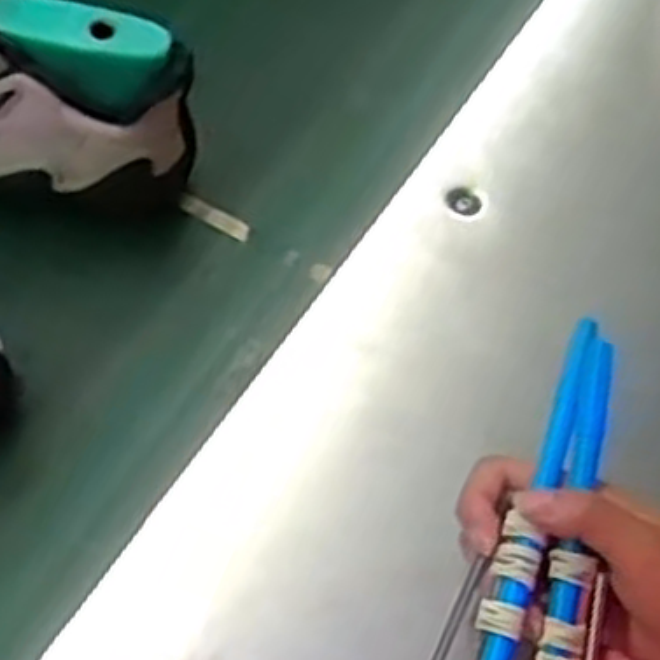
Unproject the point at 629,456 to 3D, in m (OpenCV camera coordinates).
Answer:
(0.143, 0.061, 0.575)

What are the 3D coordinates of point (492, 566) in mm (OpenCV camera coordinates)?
(62, 90, 454)

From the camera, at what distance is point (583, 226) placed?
63.0 cm

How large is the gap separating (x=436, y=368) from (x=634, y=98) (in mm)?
221

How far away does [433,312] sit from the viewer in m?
0.586

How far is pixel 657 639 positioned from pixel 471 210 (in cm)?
25.2

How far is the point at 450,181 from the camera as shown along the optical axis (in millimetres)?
627

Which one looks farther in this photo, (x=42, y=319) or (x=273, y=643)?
(x=42, y=319)

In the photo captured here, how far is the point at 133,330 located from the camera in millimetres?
612

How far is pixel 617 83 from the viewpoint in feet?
2.229

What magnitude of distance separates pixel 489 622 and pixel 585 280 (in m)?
0.224

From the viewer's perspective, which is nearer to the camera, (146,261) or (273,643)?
(273,643)

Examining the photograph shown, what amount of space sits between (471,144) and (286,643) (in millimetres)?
288

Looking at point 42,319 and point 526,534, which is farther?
point 42,319

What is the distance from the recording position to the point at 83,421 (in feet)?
1.923

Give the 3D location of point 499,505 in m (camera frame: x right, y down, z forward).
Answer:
(0.067, 0.069, 0.468)

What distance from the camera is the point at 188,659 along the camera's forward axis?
486mm

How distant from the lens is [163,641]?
48.8cm

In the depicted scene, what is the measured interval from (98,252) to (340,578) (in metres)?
0.227

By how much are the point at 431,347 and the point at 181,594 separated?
0.170m

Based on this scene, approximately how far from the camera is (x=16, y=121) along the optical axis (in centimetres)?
57.5
